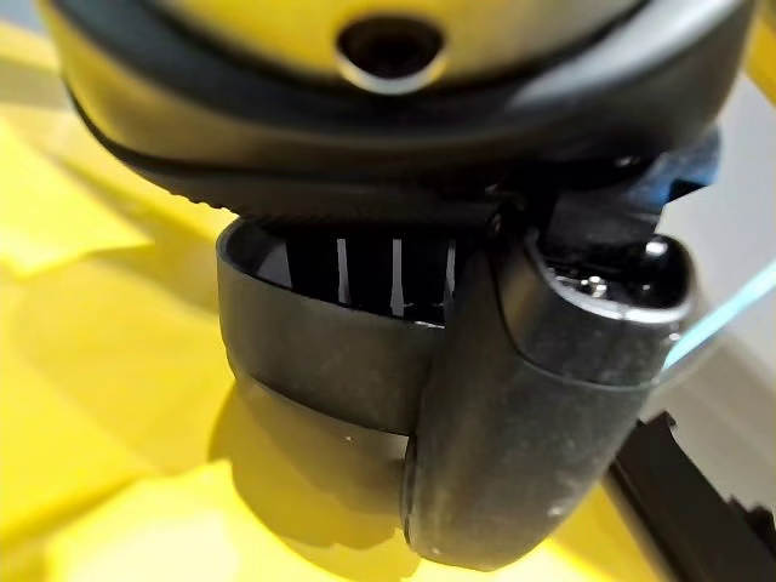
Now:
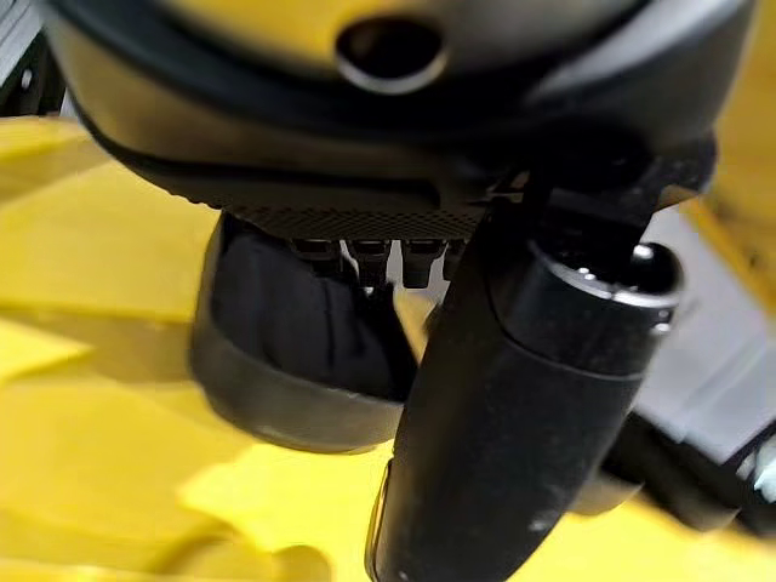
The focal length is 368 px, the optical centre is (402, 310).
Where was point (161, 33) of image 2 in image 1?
on the gripper
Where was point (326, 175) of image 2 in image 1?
on the gripper
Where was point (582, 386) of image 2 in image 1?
on the gripper
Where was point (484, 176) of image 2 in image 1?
on the gripper
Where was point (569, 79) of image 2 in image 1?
on the gripper
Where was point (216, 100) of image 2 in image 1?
on the gripper
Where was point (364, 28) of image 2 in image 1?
on the gripper
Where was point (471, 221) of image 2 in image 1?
on the gripper
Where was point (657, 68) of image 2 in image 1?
on the gripper
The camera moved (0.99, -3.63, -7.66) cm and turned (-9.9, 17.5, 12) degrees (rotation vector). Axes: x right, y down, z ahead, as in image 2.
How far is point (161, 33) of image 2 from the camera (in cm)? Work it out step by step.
In image 1: it moves with the camera, so can't triangulate
Depth ≈ 4.3 cm
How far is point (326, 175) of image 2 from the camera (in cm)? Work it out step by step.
In image 1: it moves with the camera, so can't triangulate
Depth ≈ 5.8 cm
